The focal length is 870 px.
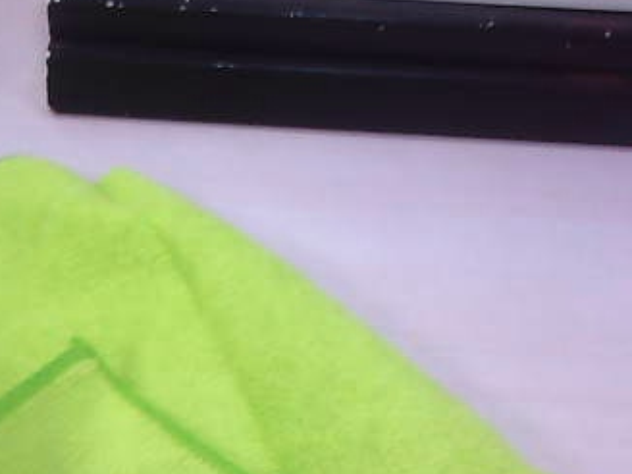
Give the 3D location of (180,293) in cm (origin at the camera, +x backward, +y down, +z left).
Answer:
(-26.5, 1.7, 4.1)

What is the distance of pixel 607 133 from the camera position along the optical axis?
1.317 ft

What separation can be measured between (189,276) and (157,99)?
0.128 m

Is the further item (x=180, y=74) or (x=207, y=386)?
(x=180, y=74)

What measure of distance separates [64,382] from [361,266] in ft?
0.427

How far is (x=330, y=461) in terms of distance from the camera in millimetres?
226

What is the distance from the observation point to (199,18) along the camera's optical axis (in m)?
0.359

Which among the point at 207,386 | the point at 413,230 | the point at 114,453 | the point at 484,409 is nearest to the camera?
the point at 114,453

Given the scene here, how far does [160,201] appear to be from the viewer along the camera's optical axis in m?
0.294

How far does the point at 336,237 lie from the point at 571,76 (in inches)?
5.34

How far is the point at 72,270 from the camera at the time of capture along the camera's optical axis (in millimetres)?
274

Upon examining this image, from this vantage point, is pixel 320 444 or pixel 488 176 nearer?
pixel 320 444

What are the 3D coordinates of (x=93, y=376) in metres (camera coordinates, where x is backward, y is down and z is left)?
(-0.226, 0.037, 0.058)

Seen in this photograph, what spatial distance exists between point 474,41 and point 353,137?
64 mm

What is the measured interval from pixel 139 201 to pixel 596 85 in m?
0.209

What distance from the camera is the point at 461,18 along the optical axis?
37.8 cm

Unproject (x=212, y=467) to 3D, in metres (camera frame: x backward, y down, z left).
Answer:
(-0.220, 0.058, 0.026)

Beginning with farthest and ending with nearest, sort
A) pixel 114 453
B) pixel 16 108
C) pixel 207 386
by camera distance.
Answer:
1. pixel 16 108
2. pixel 207 386
3. pixel 114 453

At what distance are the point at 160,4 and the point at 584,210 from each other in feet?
0.625

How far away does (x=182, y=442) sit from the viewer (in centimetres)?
22.4

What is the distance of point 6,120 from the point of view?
0.360 meters

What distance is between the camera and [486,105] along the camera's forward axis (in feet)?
1.273

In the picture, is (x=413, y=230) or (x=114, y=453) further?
(x=413, y=230)
